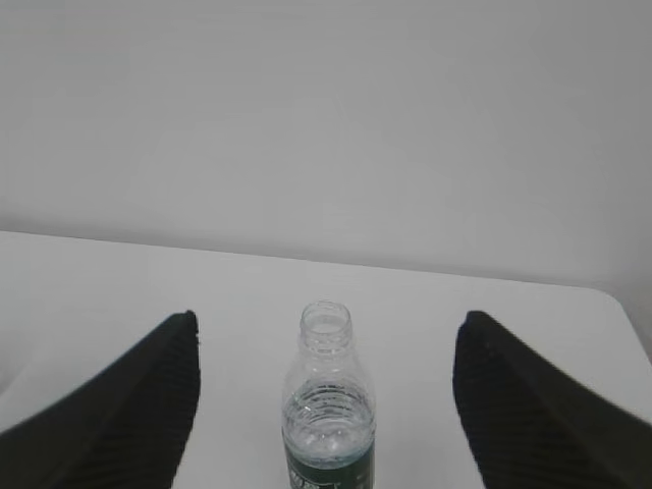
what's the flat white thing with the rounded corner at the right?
a white table

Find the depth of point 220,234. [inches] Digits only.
24.8

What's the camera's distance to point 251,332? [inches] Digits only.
20.1

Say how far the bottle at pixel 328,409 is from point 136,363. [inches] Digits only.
8.9

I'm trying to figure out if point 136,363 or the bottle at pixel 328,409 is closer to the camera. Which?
point 136,363

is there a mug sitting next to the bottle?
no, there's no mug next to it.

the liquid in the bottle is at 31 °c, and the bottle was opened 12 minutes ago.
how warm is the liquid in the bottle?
31 °c

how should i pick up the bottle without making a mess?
grip it gently around the body and keep it upright, since the top is open and it has liquid inside.

